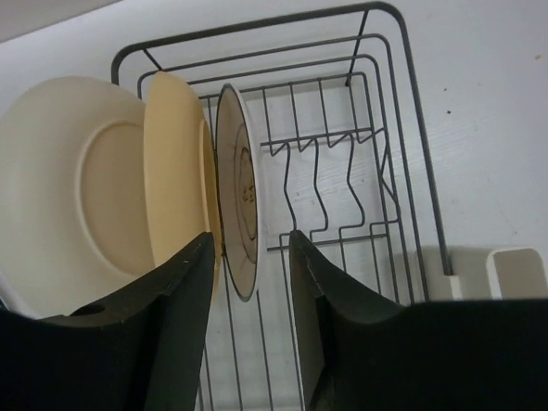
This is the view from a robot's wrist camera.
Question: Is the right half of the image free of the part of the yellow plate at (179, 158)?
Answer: yes

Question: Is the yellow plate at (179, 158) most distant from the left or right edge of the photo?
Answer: right

